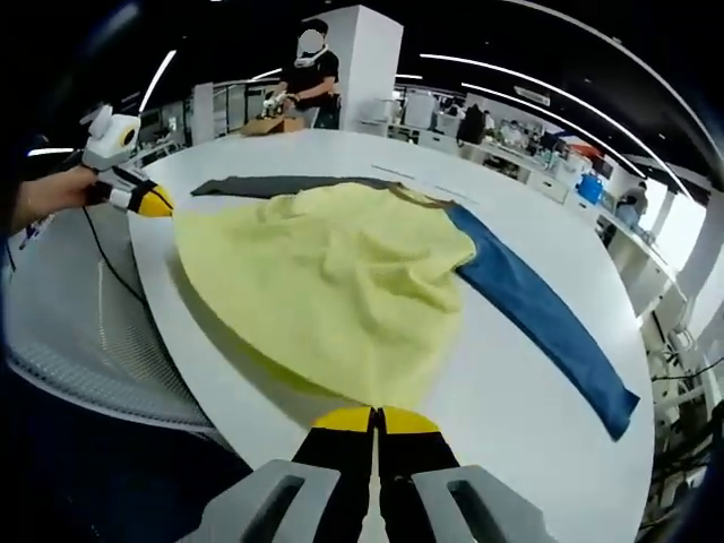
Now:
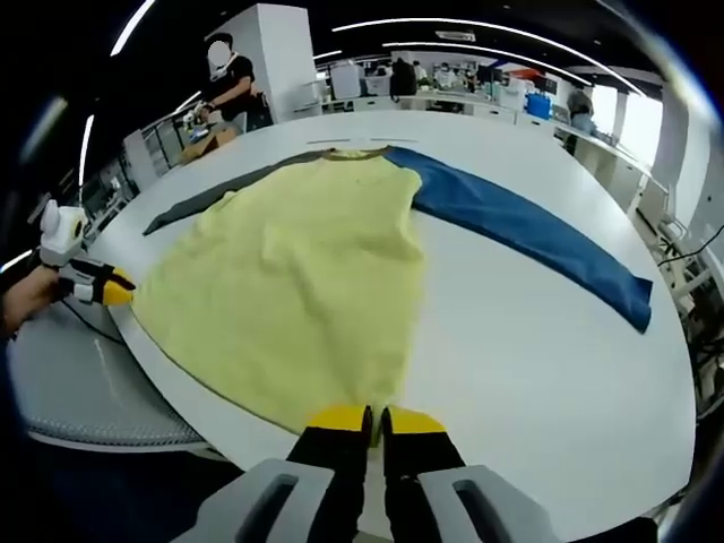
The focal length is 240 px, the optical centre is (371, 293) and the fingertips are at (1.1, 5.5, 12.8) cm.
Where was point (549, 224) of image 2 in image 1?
[569, 326]
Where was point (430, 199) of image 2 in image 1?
[477, 272]
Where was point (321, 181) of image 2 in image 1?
[385, 214]
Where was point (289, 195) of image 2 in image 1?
[354, 216]
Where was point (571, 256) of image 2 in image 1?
[578, 360]
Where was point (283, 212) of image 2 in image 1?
[348, 230]
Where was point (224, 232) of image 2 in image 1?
[287, 228]
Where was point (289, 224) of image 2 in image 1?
[351, 244]
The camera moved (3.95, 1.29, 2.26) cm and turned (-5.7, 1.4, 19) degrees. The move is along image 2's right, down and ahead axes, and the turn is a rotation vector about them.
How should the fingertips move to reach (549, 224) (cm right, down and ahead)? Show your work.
Same point in image 1: (569, 326)
Lens distortion: too large to triangulate
Estimated depth ≈ 20.8 cm
Right of the camera ≈ 20.0 cm
Down from the camera ≈ -7.7 cm
Offset = (right, down, depth) − fingertips = (20.0, -7.7, 20.8) − (1.1, 5.5, 12.8) = (18.9, -13.2, 8.0) cm
Is that point where the fingertips would close? no
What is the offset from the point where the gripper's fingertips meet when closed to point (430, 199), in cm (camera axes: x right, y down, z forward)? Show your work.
Same point in image 1: (477, 272)
Lens distortion: too large to triangulate
Estimated depth ≈ 24.3 cm
Right of the camera ≈ 6.4 cm
Down from the camera ≈ -10.2 cm
Offset = (right, down, depth) − fingertips = (6.4, -10.2, 24.3) − (1.1, 5.5, 12.8) = (5.3, -15.7, 11.5) cm
Is that point where the fingertips would close? no
